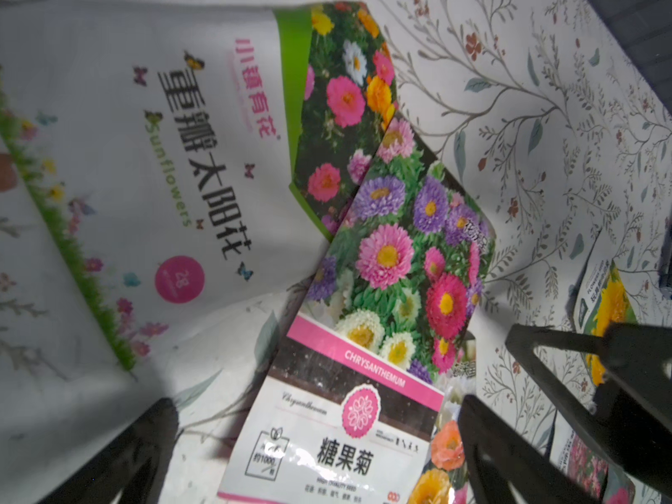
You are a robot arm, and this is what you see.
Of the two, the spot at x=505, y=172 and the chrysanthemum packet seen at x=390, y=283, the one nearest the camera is the chrysanthemum packet seen at x=390, y=283.
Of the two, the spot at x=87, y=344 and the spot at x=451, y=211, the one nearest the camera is the spot at x=87, y=344.
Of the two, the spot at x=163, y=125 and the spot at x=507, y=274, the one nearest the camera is the spot at x=163, y=125.
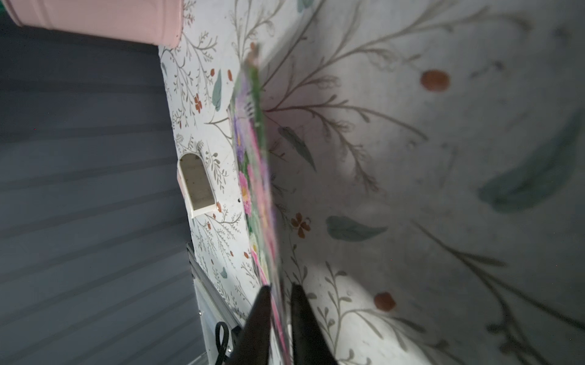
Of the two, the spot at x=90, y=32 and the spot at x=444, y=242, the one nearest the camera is the spot at x=444, y=242.
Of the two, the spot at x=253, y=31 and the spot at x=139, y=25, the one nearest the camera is the spot at x=253, y=31.
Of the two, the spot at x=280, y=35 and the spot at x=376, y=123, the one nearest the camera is the spot at x=376, y=123.
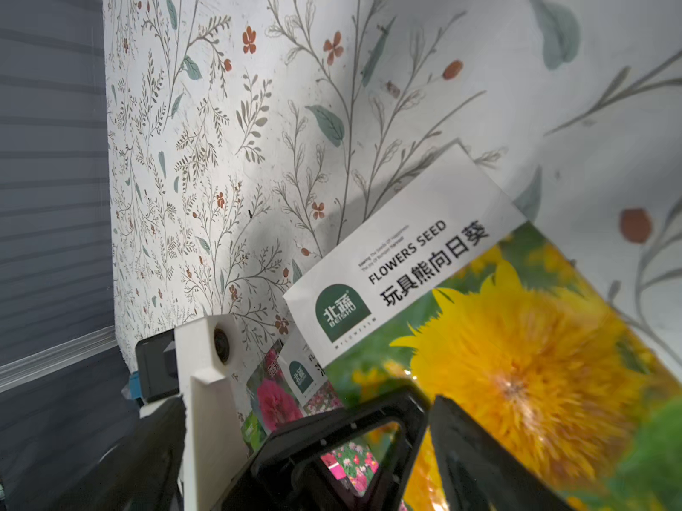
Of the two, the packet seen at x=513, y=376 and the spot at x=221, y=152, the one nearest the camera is the packet seen at x=513, y=376.
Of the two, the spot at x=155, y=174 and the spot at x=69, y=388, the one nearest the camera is the spot at x=155, y=174.
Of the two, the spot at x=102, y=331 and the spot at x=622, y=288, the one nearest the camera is the spot at x=622, y=288.
